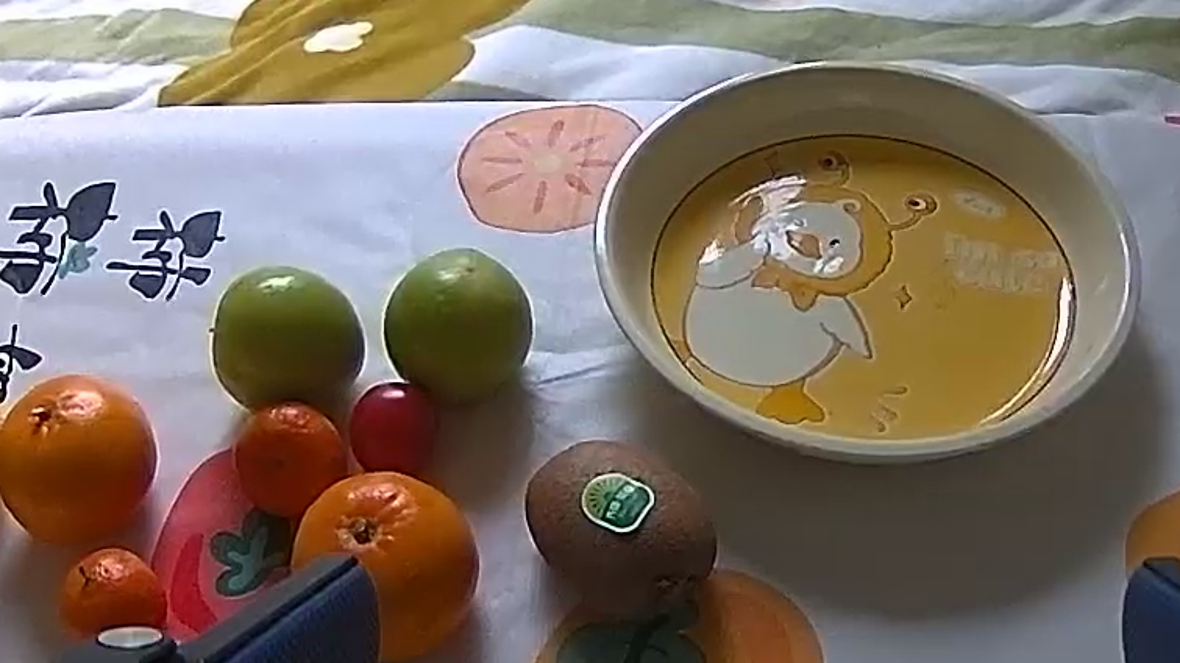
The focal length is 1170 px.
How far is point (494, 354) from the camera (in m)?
0.40
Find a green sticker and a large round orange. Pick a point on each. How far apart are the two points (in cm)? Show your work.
Green sticker: pixel (617, 504), depth ≈ 34.3 cm
Large round orange: pixel (400, 526), depth ≈ 33.2 cm
Difference in the image plane ≈ 6.4 cm
Depth difference = 34.3 − 33.2 = 1.1 cm
Straight-line distance = √(difference in the image plane² + depth difference²) = √(6.4² + 1.1²) = 6.5 cm
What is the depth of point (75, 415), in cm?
34.7
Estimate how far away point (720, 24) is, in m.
0.85
